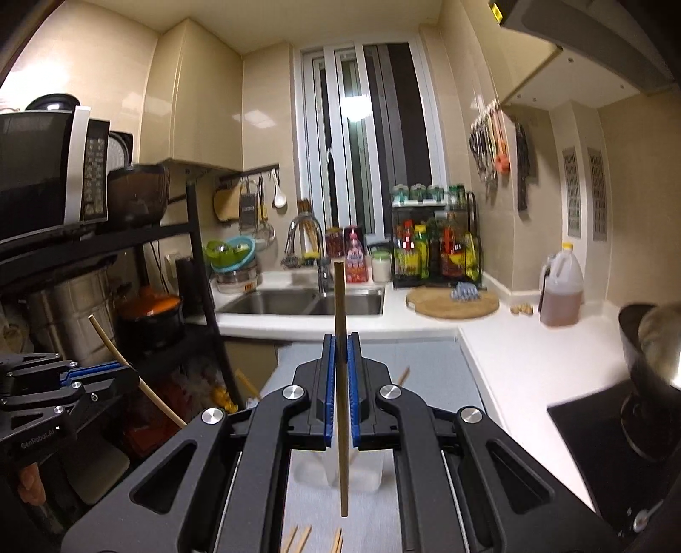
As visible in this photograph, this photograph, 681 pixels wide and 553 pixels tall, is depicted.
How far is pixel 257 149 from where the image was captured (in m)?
1.247

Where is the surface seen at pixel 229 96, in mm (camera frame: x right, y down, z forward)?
(-601, -985, 1057)

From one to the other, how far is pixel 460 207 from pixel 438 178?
24.2cm

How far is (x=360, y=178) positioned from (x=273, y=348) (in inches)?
37.49

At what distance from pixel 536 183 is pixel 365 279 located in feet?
2.842

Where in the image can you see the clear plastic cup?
[311,472]

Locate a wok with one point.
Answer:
(651,353)

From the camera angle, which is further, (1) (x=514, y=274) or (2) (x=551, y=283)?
(1) (x=514, y=274)

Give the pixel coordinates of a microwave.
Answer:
[47,170]

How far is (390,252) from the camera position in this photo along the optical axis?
1237 millimetres

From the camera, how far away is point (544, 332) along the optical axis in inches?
22.29

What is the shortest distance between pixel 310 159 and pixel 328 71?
579 millimetres

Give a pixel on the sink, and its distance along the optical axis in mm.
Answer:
(307, 300), 1169 mm

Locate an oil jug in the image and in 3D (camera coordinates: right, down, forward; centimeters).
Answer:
[562,289], at (63.0, 3.0, 54.4)

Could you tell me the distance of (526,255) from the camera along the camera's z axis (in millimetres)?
702

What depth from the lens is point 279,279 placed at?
54.73 inches

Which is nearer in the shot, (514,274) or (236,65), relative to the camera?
(514,274)

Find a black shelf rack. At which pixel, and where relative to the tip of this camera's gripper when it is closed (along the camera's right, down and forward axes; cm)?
[200, 264], offset (-46.2, -8.6, 64.4)

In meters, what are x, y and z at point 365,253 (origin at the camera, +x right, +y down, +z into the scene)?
(0.121, -0.126, 1.262)

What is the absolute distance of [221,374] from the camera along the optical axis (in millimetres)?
883

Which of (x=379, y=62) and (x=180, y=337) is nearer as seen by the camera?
(x=180, y=337)

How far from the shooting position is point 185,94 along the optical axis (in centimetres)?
74.5

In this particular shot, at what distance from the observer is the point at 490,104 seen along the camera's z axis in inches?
25.76
